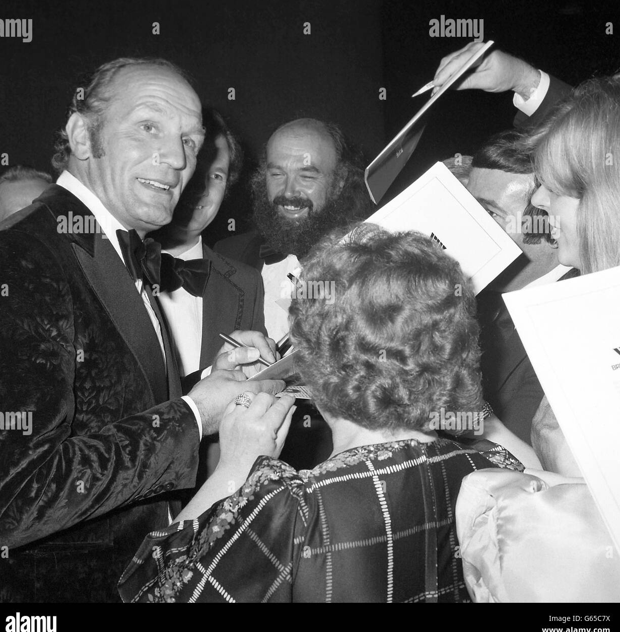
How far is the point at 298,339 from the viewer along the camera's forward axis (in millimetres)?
1003

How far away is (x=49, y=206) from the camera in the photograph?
1.20 metres

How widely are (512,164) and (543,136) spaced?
22.7 inches

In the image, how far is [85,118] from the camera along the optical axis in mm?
1384

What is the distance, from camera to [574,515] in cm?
89

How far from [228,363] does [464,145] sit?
1.49 m

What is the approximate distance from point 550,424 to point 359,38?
2.01 meters

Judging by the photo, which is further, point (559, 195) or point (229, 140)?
point (229, 140)

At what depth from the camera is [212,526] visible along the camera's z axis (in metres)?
0.87

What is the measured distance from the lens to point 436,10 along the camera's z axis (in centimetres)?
228

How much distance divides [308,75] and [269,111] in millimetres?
236

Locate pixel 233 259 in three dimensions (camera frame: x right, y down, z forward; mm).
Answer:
(-280, -208, 2213)

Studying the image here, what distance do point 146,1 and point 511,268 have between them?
180 cm

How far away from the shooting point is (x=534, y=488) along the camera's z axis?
92 cm

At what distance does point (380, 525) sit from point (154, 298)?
79 centimetres

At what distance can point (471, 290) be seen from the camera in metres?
1.02

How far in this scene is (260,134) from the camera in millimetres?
2717

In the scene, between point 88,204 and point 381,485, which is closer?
point 381,485

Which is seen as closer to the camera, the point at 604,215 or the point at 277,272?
the point at 604,215

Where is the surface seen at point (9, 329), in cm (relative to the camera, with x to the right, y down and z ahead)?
(-49, 2, 100)

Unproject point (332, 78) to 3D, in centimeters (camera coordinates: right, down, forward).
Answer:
(10, -106, 271)
